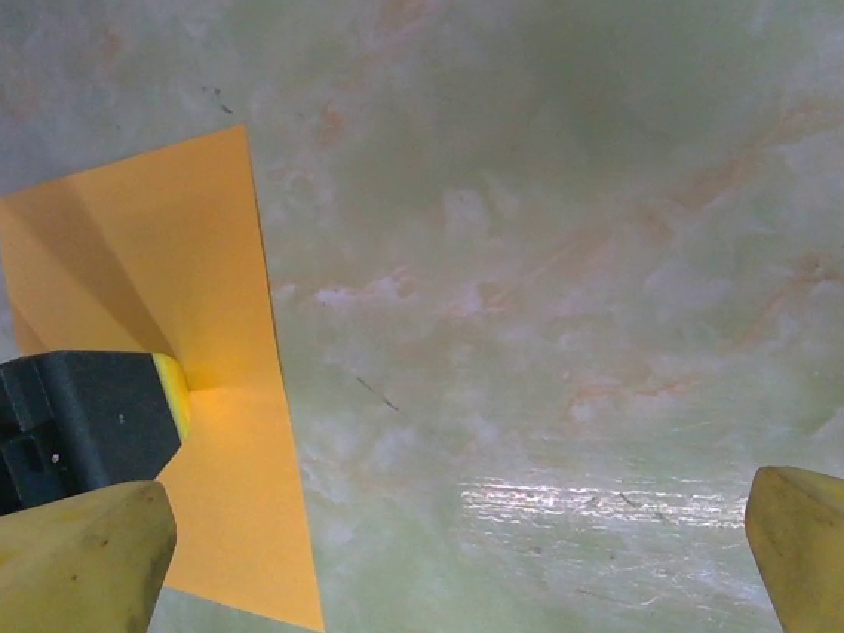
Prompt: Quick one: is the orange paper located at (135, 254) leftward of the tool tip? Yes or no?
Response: yes

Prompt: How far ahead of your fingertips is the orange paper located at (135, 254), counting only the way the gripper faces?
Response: ~0.162 m

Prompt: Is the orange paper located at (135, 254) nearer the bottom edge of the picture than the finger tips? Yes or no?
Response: no

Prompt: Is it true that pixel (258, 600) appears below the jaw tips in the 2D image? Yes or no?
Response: yes

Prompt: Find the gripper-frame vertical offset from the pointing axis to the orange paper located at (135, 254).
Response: down 0.023 m

